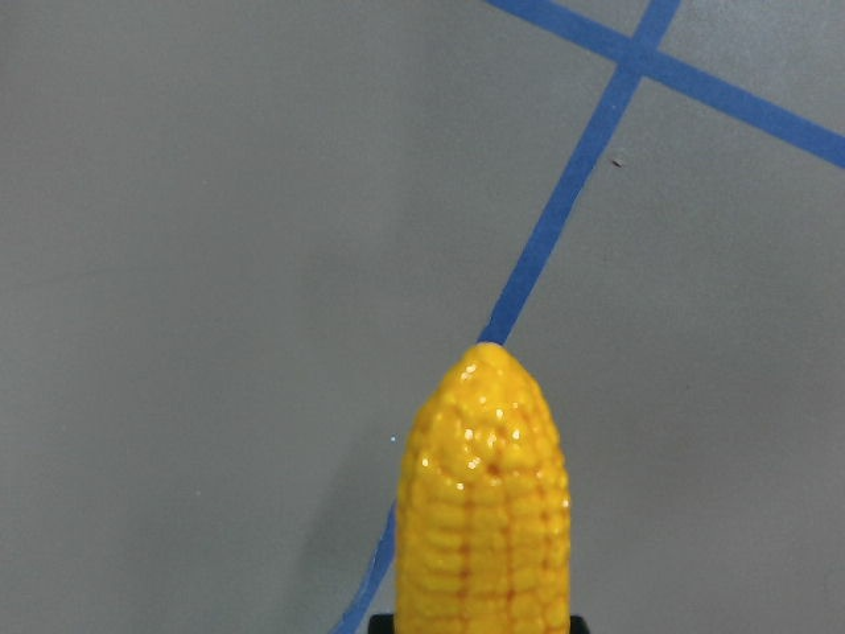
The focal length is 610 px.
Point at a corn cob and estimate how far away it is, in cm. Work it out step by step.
Location: (482, 501)
Endpoints: (399, 488), (567, 490)
Size in the image = sqrt((567 - 399)^2 + (490 - 488)^2) = 168 px
Actual size ≈ 3.8 cm
Distance = focal length * actual size / size in the image = 610 * 3.8 / 168 = 13.8 cm
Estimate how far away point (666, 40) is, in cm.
22.7
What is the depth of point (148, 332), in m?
0.253
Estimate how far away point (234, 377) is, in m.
0.251
